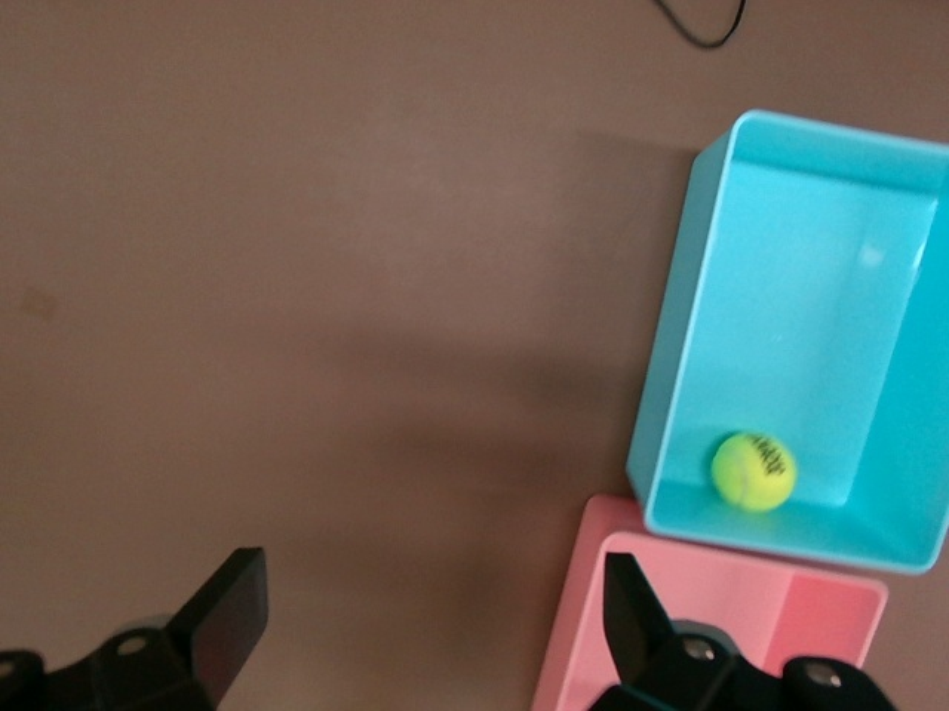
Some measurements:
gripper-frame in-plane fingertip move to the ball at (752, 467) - 25 cm to the right; 7 cm down
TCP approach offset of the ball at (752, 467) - 32 cm
